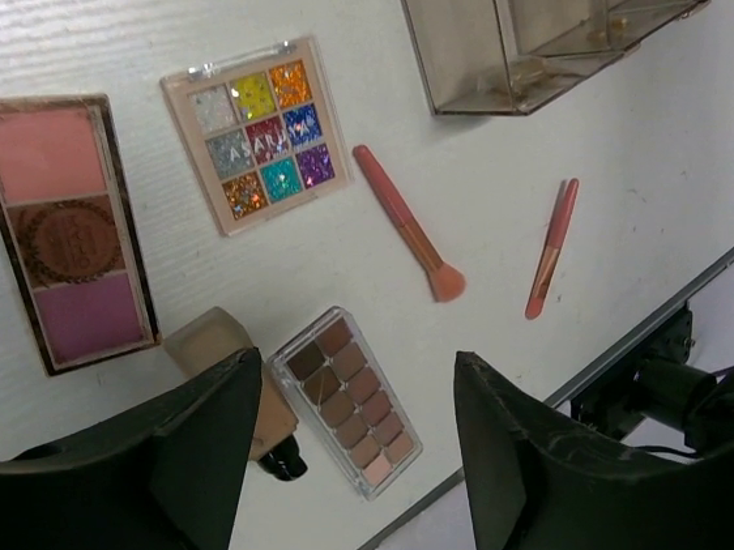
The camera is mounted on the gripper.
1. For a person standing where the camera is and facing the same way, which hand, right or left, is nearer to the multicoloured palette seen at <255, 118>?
left
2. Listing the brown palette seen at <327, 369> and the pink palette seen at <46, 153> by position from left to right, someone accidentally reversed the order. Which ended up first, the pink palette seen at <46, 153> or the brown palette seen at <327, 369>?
the brown palette
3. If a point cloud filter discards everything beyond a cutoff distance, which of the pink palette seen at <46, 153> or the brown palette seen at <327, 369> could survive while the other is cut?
the pink palette
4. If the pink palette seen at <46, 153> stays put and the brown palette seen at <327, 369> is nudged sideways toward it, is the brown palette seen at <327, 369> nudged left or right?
left
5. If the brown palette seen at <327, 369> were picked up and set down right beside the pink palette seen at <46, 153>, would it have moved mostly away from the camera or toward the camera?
toward the camera
